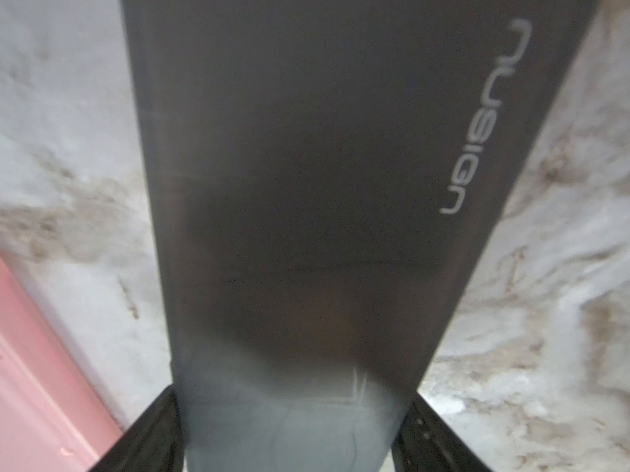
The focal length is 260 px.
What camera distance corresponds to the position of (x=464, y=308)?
9.4 cm

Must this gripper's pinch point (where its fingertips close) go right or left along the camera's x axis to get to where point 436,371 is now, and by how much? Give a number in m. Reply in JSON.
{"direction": "right", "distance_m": 0.057}

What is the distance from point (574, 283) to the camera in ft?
0.30

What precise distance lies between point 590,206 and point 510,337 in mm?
46

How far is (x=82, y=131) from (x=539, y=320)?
151 mm

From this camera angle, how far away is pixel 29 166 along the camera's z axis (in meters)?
0.07

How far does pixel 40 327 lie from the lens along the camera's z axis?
0.09 metres

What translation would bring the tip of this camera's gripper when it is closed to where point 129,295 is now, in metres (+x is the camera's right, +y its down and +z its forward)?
(-0.056, -0.034, -0.005)

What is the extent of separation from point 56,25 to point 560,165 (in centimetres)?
12.7

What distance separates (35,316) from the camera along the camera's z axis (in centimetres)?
8.8

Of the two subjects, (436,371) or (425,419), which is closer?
(425,419)

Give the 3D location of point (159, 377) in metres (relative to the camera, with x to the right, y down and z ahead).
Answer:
(-0.067, 0.057, 0.105)

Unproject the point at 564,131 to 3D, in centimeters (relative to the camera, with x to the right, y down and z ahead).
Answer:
(6.0, -2.4, 7.3)

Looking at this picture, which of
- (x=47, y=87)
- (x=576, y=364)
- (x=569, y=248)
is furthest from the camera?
(x=576, y=364)

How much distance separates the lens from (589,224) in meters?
0.08

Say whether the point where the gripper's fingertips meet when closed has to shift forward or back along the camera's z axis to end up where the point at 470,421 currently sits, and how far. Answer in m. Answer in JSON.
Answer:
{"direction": "forward", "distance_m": 0.027}

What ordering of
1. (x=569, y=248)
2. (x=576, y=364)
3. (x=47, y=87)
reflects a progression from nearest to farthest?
1. (x=47, y=87)
2. (x=569, y=248)
3. (x=576, y=364)

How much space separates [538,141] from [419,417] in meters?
0.07

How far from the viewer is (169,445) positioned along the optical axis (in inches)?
2.89

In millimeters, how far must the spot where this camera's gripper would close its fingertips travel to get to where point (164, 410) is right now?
41

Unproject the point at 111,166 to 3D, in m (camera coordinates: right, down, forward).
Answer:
(-0.058, -0.018, 0.070)

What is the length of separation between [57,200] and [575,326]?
0.17 metres

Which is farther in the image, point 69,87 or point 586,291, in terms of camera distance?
point 586,291

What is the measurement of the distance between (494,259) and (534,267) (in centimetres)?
1.3

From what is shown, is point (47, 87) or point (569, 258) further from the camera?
point (569, 258)

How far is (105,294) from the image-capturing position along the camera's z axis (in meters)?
0.09

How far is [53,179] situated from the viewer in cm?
7.0
